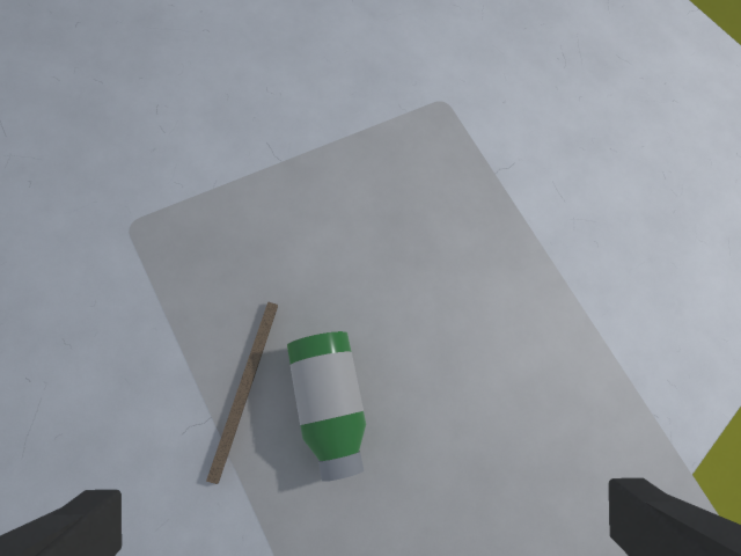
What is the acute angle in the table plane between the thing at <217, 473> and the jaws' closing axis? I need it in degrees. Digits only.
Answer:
74
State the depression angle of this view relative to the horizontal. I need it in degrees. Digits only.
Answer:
71
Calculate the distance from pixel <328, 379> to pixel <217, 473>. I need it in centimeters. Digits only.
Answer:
10
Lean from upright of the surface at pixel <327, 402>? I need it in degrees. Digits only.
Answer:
82
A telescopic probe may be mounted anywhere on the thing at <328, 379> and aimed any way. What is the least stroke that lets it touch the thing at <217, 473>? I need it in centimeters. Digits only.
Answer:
2
